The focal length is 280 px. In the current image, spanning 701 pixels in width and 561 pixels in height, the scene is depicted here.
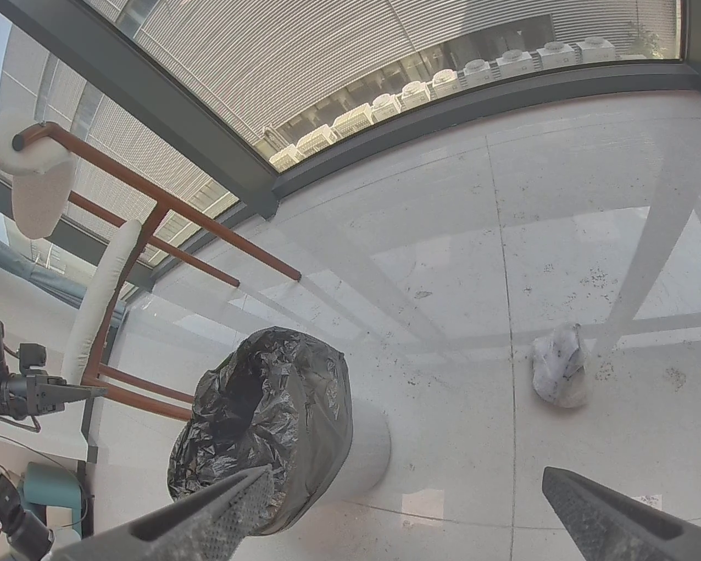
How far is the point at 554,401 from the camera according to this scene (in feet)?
0.97

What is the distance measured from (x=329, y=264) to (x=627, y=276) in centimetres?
65.6

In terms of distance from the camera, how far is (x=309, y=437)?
0.897 feet

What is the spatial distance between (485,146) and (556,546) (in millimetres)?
822

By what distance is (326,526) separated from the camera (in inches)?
16.56

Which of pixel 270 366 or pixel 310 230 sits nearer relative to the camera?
pixel 270 366

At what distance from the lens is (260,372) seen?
352 millimetres

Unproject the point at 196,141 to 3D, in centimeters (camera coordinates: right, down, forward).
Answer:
(-51.1, -46.2, 87.7)

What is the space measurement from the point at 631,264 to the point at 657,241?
73mm

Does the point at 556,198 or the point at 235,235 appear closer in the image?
the point at 556,198

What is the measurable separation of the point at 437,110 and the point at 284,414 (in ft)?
2.73

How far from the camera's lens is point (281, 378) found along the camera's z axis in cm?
30.5

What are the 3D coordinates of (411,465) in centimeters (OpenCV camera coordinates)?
(9.1, 29.9, 39.3)

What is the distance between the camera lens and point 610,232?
366 mm

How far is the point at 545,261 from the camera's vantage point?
0.42 metres

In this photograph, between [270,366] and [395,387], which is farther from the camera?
[395,387]

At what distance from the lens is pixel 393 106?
820 mm

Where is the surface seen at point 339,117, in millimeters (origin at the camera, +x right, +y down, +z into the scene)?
(-51, -529, 892)

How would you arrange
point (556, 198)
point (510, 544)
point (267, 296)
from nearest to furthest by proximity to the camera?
point (510, 544) < point (556, 198) < point (267, 296)

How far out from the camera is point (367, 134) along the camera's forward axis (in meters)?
0.88

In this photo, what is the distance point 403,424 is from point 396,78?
88.8 cm

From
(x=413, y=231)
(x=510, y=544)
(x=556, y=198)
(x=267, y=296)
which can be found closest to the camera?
(x=510, y=544)

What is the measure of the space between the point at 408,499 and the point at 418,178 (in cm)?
71.8
